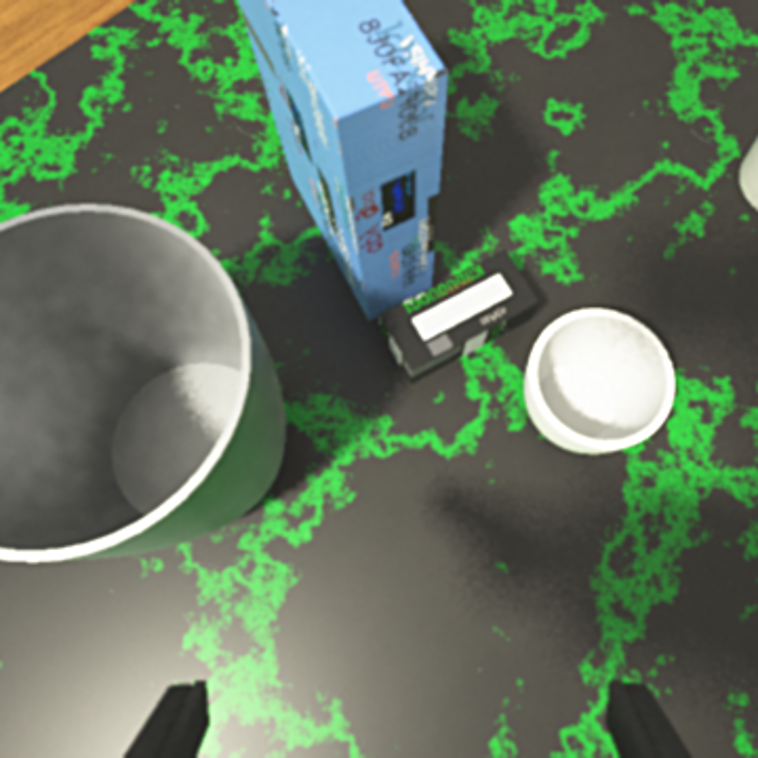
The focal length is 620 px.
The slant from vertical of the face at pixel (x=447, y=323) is 90 deg.
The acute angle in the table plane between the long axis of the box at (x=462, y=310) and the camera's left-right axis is 28 deg.
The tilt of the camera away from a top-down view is 17 deg.
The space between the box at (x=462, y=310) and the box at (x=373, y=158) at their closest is 6 mm.
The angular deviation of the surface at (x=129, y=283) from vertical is 4 deg.
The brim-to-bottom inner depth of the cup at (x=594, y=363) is 40 mm.
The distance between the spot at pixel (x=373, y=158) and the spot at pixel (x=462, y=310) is 100 mm.
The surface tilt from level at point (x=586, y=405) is 0 deg.
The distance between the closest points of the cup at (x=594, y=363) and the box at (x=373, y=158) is 56 mm.
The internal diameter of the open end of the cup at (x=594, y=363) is 51 mm.
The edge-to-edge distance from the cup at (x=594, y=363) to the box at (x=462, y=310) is 17 mm.
